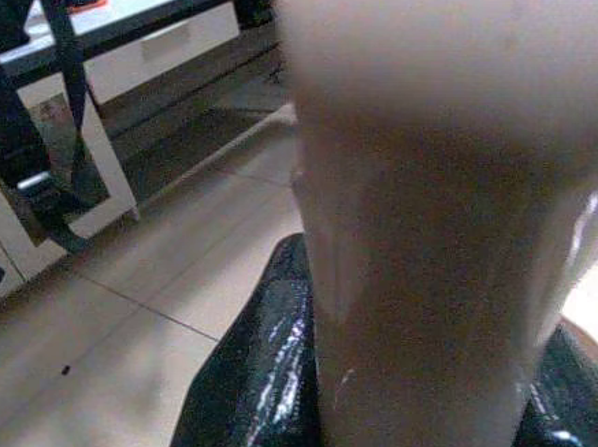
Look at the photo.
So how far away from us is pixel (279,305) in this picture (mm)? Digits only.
68
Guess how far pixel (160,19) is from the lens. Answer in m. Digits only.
0.651
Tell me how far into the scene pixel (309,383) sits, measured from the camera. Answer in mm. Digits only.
61
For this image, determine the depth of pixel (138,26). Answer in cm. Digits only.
63.2
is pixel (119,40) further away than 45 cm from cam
Yes.
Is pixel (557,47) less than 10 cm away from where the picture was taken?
Yes.
